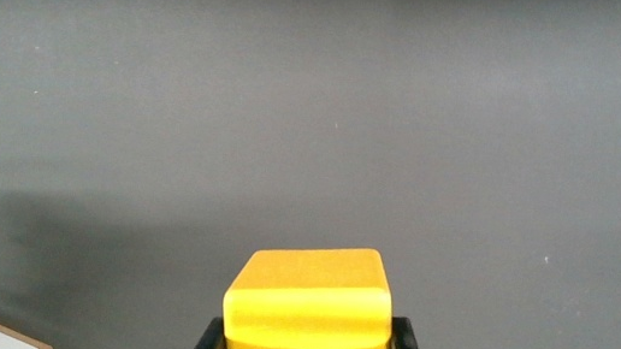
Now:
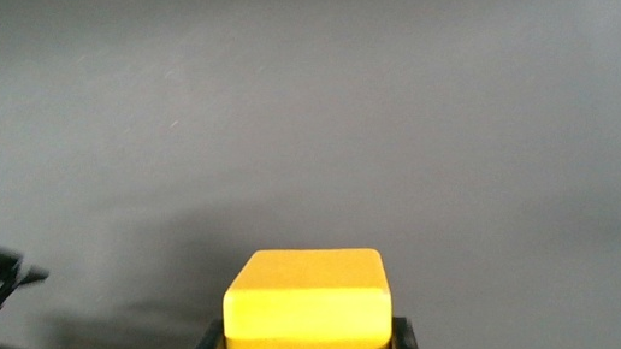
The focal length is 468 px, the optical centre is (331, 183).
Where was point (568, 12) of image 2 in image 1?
[371, 78]
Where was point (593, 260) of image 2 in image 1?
hidden
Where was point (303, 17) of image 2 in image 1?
[156, 30]
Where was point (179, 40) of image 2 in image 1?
[49, 24]
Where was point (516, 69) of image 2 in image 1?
[322, 115]
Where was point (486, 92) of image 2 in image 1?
[295, 128]
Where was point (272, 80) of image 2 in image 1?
[122, 77]
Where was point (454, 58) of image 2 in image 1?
[273, 94]
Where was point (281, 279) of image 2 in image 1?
moved
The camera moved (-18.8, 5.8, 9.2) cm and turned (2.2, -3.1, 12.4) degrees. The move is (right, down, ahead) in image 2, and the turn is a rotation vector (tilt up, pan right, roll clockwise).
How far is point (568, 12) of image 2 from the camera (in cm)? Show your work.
In image 1: (371, 78)
Lens distortion: small
Corrected for the turn = (371, 78) rotated by (-2.2, 3.1, -12.4) degrees = (374, 87)
Shift in x = 374 − 568 = -194 px
Pixels from centre = 374 − 331 = 43 px
Depth = (focal length × move right − pixels from centre × move ahead) ÷ shift = (468 × (-18.8) − 43 × 9.2) ÷ (-194) = (-8798.4 − 395.6) ÷ (-194) = -9194 ÷ (-194) = 47.4 cm
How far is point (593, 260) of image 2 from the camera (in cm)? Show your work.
In image 1: hidden, so can't triangulate
Depth by eye ≈ 51.0 cm
